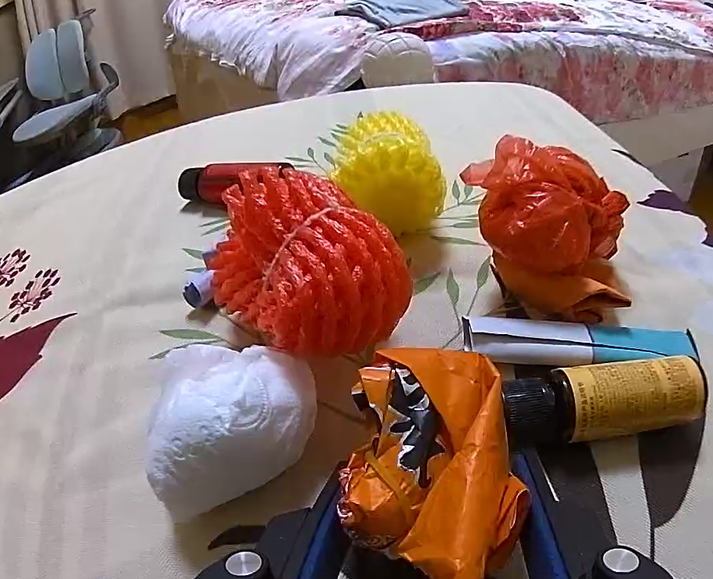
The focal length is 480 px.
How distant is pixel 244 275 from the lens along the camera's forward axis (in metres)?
0.156

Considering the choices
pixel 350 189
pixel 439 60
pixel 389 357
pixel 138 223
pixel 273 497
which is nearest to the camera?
pixel 389 357

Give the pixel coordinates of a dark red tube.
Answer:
[229, 180]

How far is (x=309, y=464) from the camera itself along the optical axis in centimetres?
14.1

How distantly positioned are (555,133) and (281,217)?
257 millimetres

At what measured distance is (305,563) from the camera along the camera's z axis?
0.075 meters

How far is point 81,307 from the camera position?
21.8 cm

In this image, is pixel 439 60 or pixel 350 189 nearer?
pixel 350 189

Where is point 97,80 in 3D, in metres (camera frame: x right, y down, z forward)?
(-1.358, -1.103, 2.053)

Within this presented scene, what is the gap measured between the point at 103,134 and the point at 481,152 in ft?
7.998

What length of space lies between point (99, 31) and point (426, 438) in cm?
289.3

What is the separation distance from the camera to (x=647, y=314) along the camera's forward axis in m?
0.174

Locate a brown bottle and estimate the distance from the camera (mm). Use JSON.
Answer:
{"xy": [609, 403], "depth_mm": 123}

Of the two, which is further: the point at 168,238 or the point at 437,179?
the point at 168,238

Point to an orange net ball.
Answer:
(308, 262)

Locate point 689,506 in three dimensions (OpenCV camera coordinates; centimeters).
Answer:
(10.2, 6.5, 11.1)

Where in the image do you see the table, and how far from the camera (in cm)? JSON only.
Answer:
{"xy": [38, 493], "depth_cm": 14.0}

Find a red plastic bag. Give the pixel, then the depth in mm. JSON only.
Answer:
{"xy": [547, 211], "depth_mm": 153}

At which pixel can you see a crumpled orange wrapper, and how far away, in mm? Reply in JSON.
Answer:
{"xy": [437, 477], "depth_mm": 91}

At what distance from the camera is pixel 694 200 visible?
137.0 centimetres

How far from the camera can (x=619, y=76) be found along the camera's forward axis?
81.0 centimetres

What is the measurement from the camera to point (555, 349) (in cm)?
15.2

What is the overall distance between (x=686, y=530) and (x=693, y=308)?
10.9 cm
